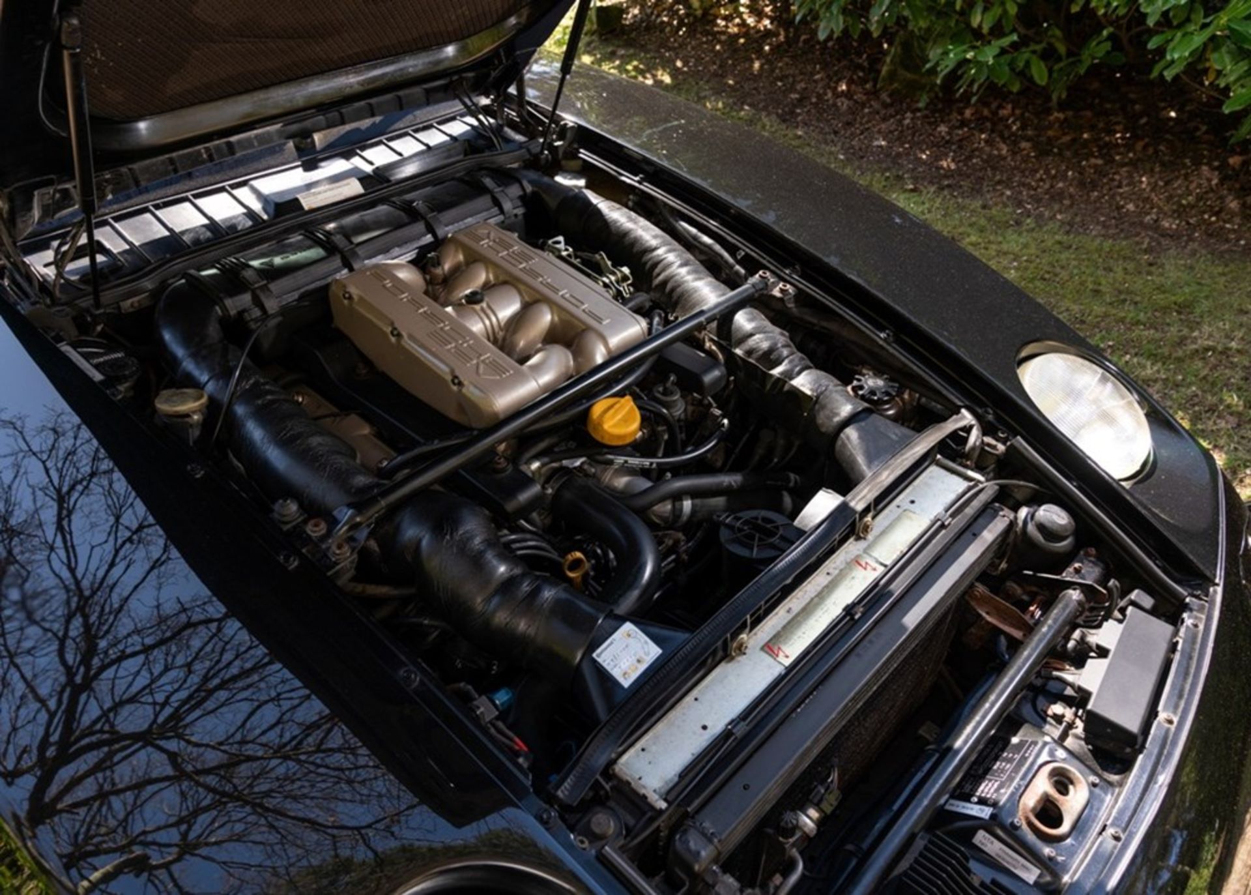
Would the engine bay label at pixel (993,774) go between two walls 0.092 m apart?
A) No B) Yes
B)
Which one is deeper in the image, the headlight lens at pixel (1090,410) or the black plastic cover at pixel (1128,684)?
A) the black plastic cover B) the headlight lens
B)
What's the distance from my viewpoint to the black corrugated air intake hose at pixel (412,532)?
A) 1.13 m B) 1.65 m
B)
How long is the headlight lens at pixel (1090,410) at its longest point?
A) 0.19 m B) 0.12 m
A)
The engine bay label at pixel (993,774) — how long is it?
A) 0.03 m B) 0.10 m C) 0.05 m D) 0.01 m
B)
